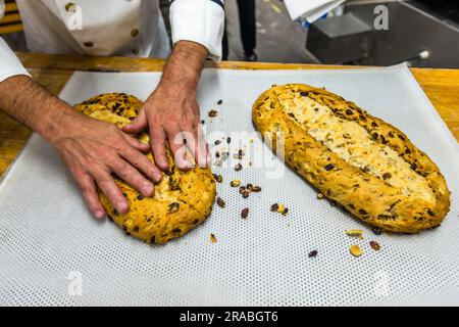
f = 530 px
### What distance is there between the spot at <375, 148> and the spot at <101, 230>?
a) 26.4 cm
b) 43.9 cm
b) 43.9 cm

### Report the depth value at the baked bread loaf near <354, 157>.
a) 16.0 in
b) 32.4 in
b) 32.4 in

